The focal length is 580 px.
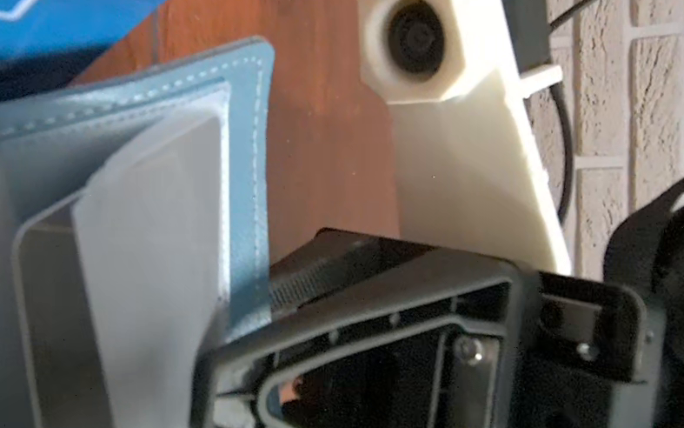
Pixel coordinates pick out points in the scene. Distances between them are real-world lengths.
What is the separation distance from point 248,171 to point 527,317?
79 mm

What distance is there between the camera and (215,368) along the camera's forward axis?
113mm

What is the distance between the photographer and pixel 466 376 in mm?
151

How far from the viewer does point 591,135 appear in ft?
2.27

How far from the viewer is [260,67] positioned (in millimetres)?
122

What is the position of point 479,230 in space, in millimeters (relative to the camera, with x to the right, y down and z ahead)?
(37, 4, 184)

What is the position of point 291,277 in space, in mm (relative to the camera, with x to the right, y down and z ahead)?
(-15, 16, 157)

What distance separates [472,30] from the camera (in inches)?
6.32

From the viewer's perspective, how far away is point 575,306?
0.16 m

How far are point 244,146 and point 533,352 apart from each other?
90 mm

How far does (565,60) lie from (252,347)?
0.66 meters

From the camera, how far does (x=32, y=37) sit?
7.3 centimetres

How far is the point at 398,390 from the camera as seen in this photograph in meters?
0.15
